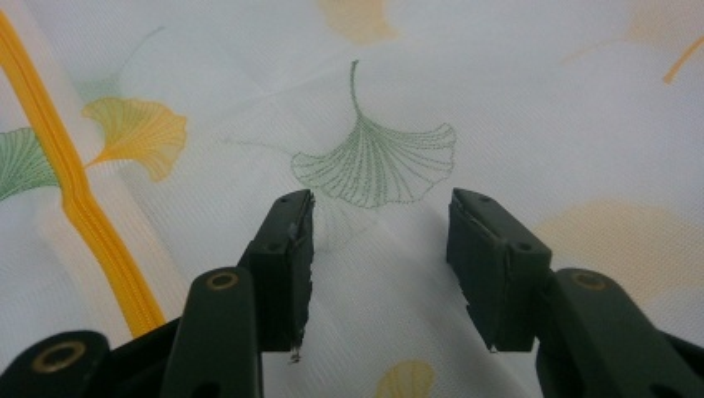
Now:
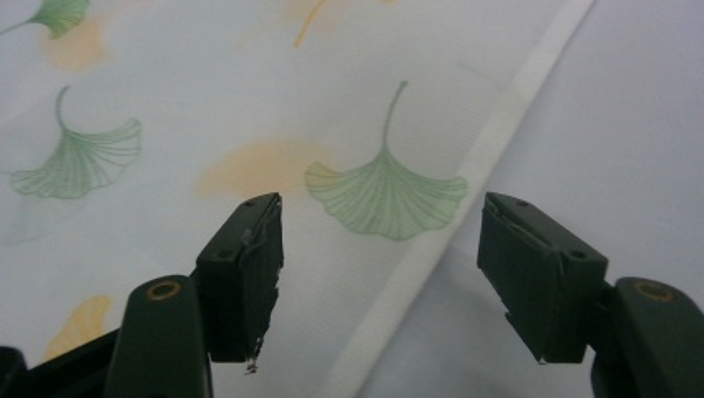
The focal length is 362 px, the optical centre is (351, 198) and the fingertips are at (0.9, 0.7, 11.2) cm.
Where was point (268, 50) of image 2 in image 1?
[613, 73]
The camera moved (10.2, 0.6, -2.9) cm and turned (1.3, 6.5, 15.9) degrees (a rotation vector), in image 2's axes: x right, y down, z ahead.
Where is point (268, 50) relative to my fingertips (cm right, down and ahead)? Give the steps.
In image 1: (613, 73)
Lens distortion: small
Corrected for the turn = (613, 73) rotated by (-1.3, -6.5, -15.9) degrees = (515, 33)
Parallax in x = 515 - 268 = 247 px
Pixels from centre = 515 - 351 = 164 px
Depth = (focal length * move right - pixels from centre * move ahead) / parallax = (362 * 10.2 - 164 * (-2.9)) / 247 = (3692.4 - (-475.6)) / 247 = 4168 / 247 = 16.9 cm
Right of the camera = (x - centre x) * depth / focal length = (268 - 351) * 16.9 / 362 = -3.9 cm
Down from the camera = (y - centre y) * depth / focal length = (50 - 198) * 16.9 / 362 = -6.9 cm
From the fingertips = (right, down, depth) - fingertips = (-3.9, -6.9, 16.9) - (0.9, 0.7, 11.2) = (-4.8, -7.6, 5.7) cm
Would closing now pinch that exact spot? no
